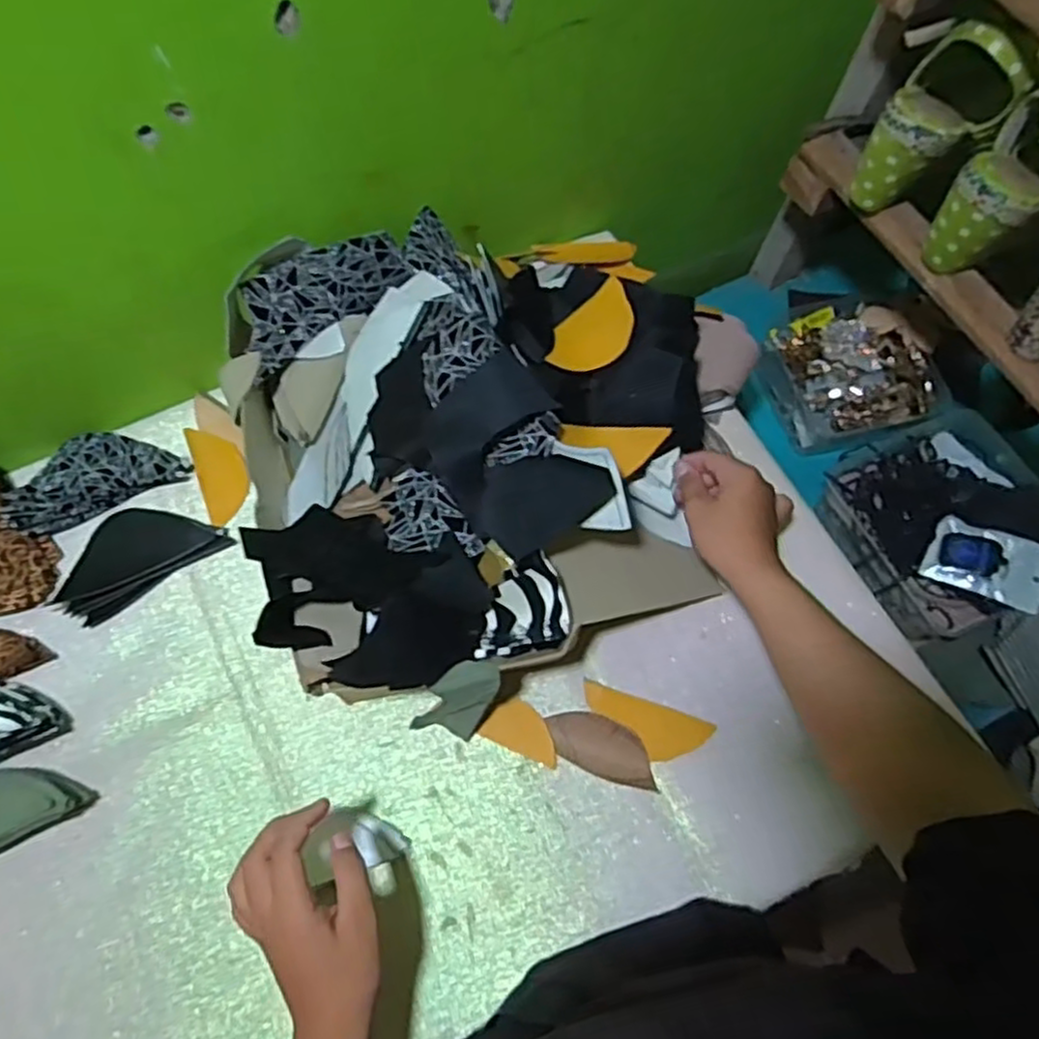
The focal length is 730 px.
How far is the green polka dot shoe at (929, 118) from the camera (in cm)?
57.4
